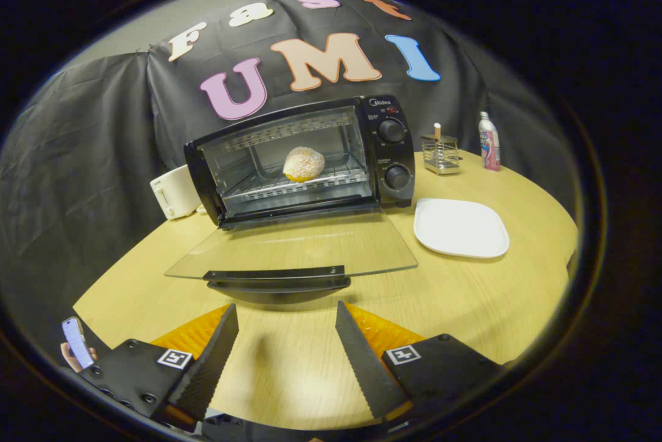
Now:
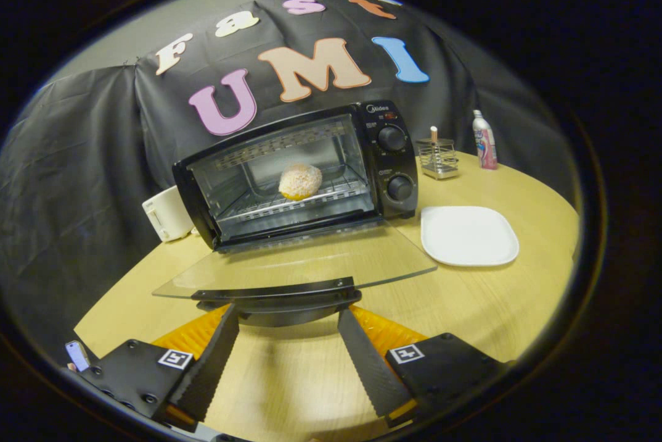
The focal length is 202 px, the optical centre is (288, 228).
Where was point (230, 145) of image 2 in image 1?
[239, 129]
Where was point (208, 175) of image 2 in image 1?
[216, 156]
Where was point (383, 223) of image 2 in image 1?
[378, 210]
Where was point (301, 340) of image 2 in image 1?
[292, 310]
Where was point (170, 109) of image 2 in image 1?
[181, 94]
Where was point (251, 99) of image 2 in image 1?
[261, 87]
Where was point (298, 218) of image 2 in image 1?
[299, 200]
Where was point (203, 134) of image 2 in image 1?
[213, 118]
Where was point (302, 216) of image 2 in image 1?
[303, 198]
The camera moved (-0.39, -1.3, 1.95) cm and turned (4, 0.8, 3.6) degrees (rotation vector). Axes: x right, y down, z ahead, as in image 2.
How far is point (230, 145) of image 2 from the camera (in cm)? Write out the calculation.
Same point in image 1: (239, 129)
Lens distortion: too large to triangulate
Depth by eye ≈ 24.7 cm
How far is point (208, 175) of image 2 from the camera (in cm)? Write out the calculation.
Same point in image 1: (216, 156)
Lens distortion: too large to triangulate
Depth by eye ≈ 31.7 cm
